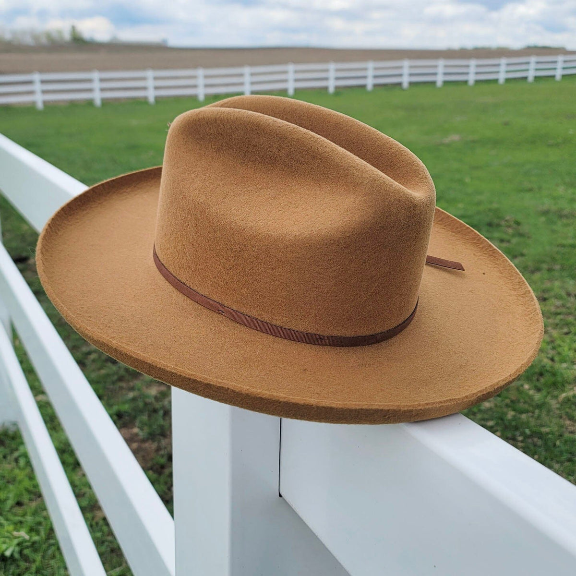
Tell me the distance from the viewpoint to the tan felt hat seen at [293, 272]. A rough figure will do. about 59 cm
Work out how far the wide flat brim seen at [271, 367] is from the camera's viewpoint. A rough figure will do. about 57 cm
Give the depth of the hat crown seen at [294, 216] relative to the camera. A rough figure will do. about 59 cm
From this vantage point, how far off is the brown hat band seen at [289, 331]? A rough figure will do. about 61 cm
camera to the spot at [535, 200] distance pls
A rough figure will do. about 78 cm
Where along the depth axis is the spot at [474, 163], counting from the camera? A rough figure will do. about 90 cm
